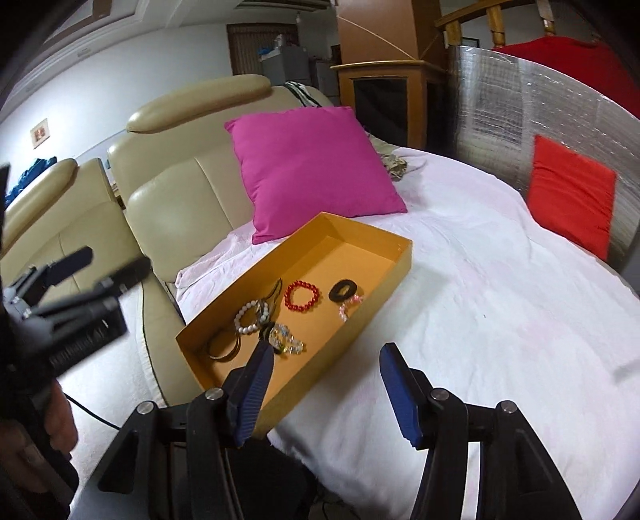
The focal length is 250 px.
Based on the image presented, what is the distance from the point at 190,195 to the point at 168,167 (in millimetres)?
149

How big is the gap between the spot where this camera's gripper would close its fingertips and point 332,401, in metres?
0.20

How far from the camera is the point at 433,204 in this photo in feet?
2.10

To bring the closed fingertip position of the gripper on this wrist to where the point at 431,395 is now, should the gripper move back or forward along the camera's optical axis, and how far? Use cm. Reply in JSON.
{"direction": "back", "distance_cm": 5.7}

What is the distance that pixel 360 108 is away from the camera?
0.93 m

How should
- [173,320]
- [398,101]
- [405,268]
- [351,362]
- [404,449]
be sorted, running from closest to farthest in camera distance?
[404,449], [351,362], [405,268], [173,320], [398,101]

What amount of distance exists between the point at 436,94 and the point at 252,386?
1.23 m

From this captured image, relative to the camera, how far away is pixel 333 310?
390 millimetres

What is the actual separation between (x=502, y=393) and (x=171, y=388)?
508 mm

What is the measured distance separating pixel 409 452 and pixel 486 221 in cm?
57.9

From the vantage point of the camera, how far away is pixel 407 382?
8.2 centimetres

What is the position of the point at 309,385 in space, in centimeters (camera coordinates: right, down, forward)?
(-2.0, 13.6, 30.3)

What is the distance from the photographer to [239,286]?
1.335 ft

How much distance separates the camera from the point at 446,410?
0.07 metres

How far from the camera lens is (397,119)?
852 millimetres

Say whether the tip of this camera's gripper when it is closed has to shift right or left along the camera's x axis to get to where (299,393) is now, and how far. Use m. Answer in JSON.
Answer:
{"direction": "left", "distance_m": 0.033}

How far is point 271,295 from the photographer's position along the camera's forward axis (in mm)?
437

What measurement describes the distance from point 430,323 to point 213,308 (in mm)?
350

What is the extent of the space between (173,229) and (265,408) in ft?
1.67

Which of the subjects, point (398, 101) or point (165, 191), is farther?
point (398, 101)

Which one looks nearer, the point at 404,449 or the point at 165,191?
the point at 404,449

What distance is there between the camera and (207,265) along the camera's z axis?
54.7 cm

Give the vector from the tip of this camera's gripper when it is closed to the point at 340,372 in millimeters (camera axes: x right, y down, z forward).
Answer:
(21, 88, 191)

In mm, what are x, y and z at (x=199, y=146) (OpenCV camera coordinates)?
(-374, -405, 587)

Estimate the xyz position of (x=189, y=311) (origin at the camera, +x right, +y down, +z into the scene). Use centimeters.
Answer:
(-30.4, 6.6, 49.1)

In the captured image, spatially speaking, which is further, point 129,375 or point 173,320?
point 173,320

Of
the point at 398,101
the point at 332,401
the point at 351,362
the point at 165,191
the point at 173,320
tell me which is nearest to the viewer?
the point at 332,401
